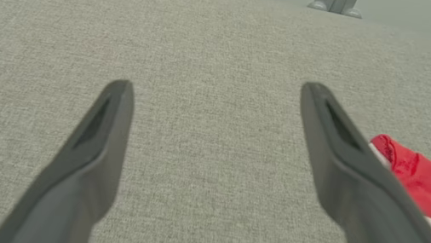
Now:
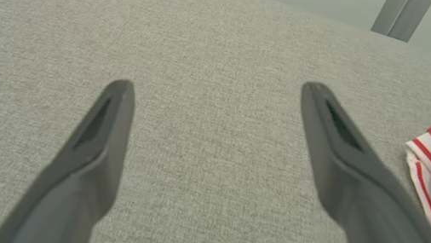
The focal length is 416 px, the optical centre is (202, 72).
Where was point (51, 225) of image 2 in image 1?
on the gripper
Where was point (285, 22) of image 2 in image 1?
[216, 17]
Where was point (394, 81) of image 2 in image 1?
[335, 73]
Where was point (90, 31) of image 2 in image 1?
out of view
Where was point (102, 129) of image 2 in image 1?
on the gripper
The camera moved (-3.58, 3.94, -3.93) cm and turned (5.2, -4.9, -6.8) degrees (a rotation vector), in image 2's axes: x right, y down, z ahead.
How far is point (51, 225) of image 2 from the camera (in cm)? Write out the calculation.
Same point in image 1: it moves with the camera, so can't triangulate
Estimated depth: about 6.7 cm
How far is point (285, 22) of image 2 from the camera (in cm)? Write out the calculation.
Same point in image 1: (216, 17)
Lens distortion: small
With the camera's turn undone = (216, 17) rotated by (-5.2, 4.9, 6.8) degrees = (256, 59)
Parallax in y = 59 - 22 = 37 px
Pixels from centre = 59 - 72 = -13 px
Depth = (focal length * move down - pixels from centre * move ahead) / parallax = (416 * 3.94 - (-13) * (-3.93)) / 37 = (1639.04 - 51.09) / 37 = 1587.95 / 37 = 42.9 cm
